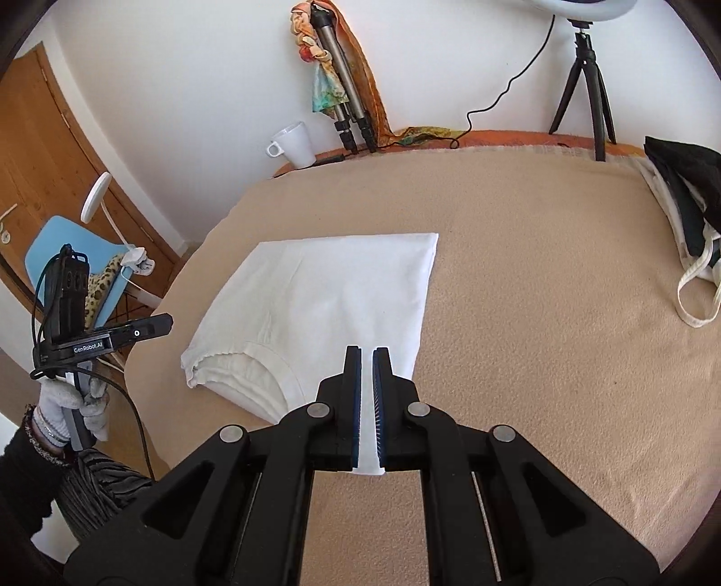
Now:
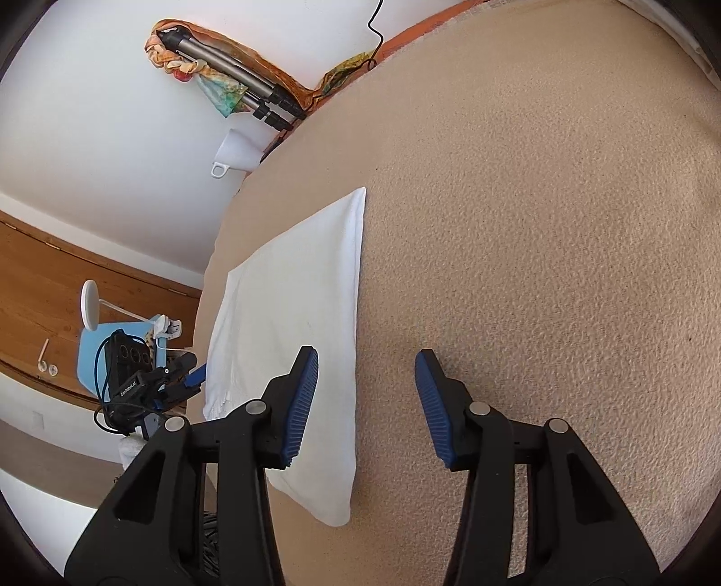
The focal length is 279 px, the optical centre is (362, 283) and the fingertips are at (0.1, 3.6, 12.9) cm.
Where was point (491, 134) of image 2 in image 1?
[535, 246]
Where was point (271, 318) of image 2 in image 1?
[322, 298]
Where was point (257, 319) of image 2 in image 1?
[300, 294]
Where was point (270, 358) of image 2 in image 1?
[315, 336]
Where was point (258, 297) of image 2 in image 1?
[305, 277]
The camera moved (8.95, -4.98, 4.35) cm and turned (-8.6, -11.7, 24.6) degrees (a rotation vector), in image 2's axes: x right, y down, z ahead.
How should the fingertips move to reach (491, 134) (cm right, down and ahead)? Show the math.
Same point in image 1: (535, 246)
Lens distortion: too large to triangulate
Depth by eye ≈ 12.7 cm
Right of the camera ≈ 7.2 cm
Down from the camera ≈ -8.3 cm
Offset = (right, down, depth) − fingertips = (7.2, -8.3, 12.7) − (0.1, 3.6, 12.9) = (7.1, -11.9, -0.2) cm
If I closed now, would that point be between the fingertips? no
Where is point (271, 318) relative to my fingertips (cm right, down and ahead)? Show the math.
Same point in image 1: (322, 298)
Lens distortion: small
With the camera's turn undone = (322, 298) rotated by (8.6, 11.7, -24.6) degrees = (379, 260)
Parallax in x = 379 − 271 = 108 px
Pixels from centre = 379 − 362 = 17 px
Depth = (focal length × move right − pixels from centre × move ahead) / parallax = (279 × 8.95 − 17 × 4.35) / 108 = (2497.05 − 73.95) / 108 = 2423.1 / 108 = 22.4 cm
Right of the camera ≈ -7.6 cm
Down from the camera ≈ 2.9 cm
Offset = (right, down, depth) − fingertips = (-7.6, 2.9, 22.4) − (0.1, 3.6, 12.9) = (-7.7, -0.7, 9.5) cm
If I closed now, would that point be between the fingertips? no
